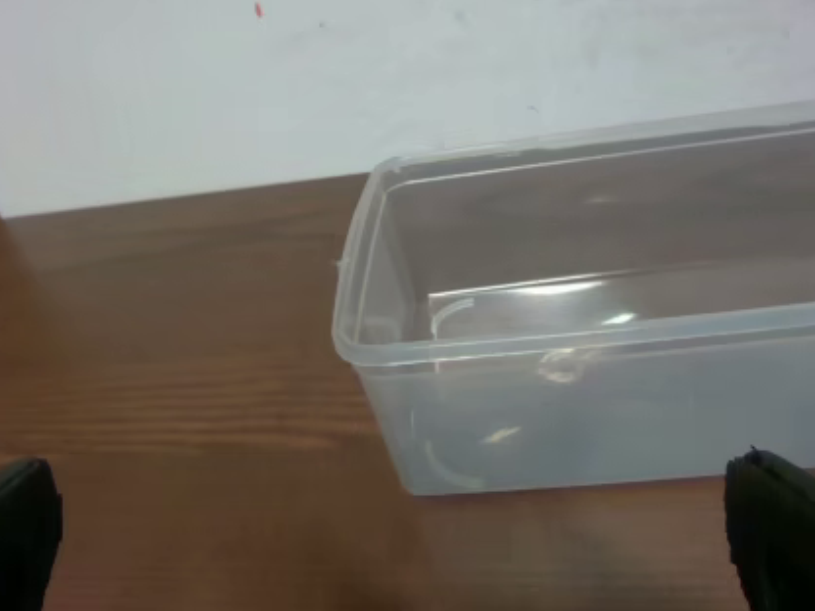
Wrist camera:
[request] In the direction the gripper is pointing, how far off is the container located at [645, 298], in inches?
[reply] Depth-wise, along the approach, the container located at [645, 298] lies in front of the fingers by 10.6 inches.
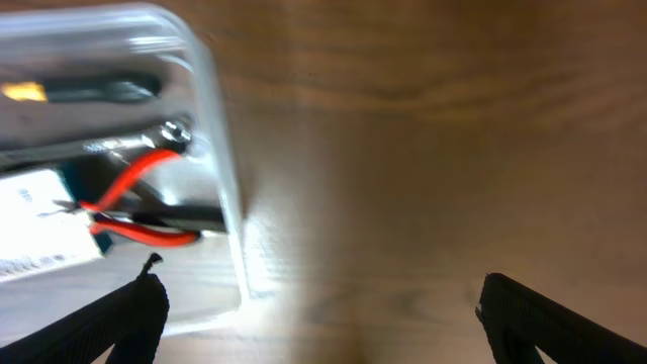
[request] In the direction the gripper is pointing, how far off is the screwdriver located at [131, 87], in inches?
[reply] Depth-wise, along the approach, the screwdriver located at [131, 87] lies in front of the fingers by 6.4 inches.
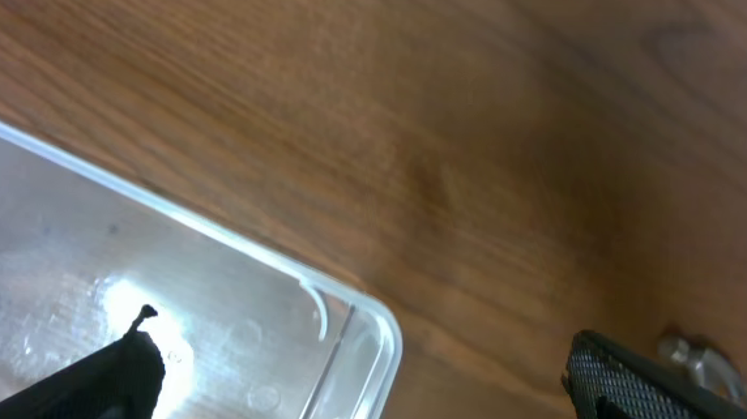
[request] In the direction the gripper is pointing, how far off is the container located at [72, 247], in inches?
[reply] Depth-wise, along the approach, the container located at [72, 247] lies in front of the fingers by 5.8 inches.
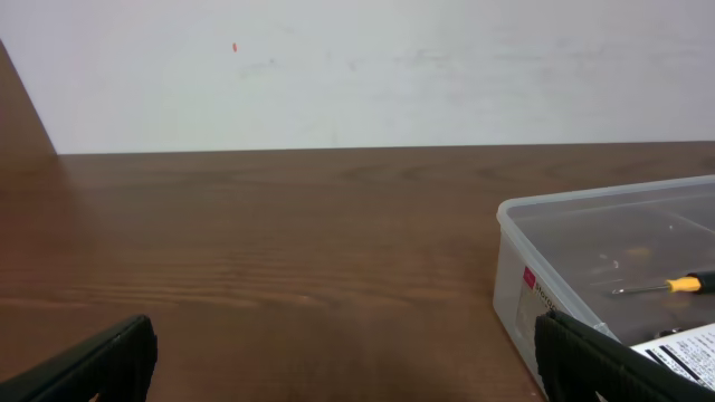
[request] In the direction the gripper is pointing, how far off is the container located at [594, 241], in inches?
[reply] Depth-wise, along the approach, the container located at [594, 241] lies in front of the fingers by 7.8 inches.
